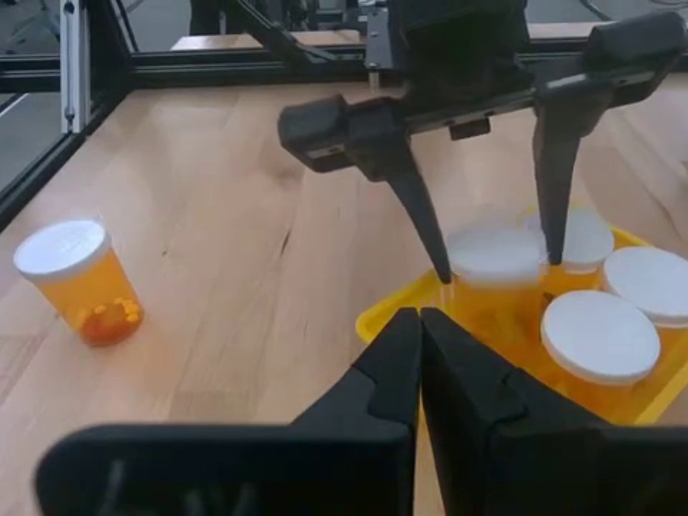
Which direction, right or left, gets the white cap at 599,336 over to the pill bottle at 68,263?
Left
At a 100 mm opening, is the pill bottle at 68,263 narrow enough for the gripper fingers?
Yes
